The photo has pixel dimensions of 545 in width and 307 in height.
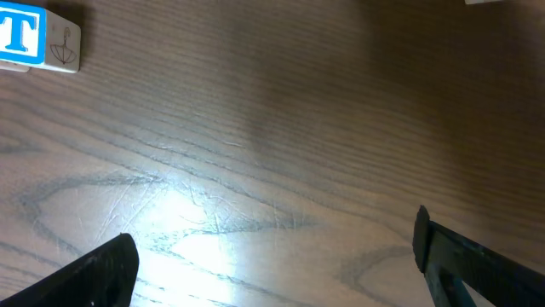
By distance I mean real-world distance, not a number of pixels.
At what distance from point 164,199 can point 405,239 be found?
7.00 inches

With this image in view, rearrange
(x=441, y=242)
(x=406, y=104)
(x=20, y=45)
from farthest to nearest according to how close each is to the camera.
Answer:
(x=406, y=104) > (x=20, y=45) > (x=441, y=242)

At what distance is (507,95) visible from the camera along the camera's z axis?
0.640 ft

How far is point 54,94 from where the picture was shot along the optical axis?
18.0 cm

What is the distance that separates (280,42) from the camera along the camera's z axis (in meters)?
0.183

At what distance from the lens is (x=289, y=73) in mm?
186

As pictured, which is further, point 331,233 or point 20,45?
point 331,233

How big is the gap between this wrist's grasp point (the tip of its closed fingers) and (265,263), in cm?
11.7

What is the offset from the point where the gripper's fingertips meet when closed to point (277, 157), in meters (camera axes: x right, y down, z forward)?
(0.005, -0.031, 0.098)

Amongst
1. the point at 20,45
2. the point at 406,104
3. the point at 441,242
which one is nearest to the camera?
the point at 441,242

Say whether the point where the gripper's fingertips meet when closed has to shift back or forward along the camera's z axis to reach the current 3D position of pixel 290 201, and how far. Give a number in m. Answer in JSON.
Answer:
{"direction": "forward", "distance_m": 0.102}

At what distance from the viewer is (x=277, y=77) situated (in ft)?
0.609

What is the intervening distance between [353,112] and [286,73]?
0.054 metres

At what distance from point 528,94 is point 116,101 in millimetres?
287

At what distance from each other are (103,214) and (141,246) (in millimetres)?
35

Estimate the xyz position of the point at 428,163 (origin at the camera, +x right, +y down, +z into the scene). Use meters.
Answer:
(0.115, 0.008, 0.198)

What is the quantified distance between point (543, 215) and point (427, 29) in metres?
0.166

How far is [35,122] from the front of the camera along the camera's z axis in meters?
0.182

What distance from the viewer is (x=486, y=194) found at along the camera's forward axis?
20.3 cm

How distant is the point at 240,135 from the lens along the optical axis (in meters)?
0.189

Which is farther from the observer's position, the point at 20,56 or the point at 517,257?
the point at 517,257

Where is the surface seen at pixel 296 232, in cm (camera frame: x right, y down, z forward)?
(2.0, 5.8, 20.0)

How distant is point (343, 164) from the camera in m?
0.195

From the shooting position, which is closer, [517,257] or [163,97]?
[163,97]

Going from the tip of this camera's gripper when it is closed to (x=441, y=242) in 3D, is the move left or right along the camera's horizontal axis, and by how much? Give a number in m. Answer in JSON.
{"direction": "right", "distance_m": 0.051}

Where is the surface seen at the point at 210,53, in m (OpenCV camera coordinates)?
(-0.039, -0.065, 0.181)

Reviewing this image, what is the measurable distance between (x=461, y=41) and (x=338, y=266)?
0.594 ft
